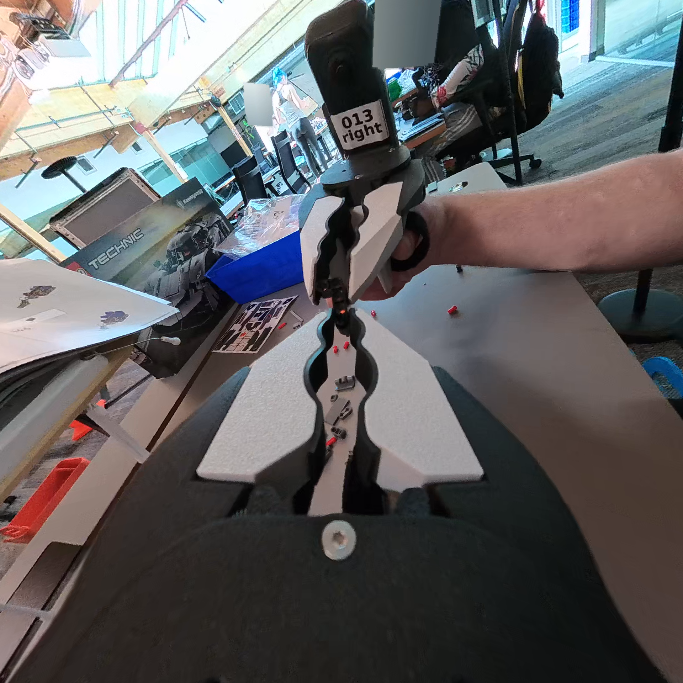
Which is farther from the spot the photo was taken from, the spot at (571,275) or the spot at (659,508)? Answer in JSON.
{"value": "spot at (571,275)"}
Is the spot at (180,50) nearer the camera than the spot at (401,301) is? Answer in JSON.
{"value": false}
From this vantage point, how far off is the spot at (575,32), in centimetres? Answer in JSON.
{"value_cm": 315.1}
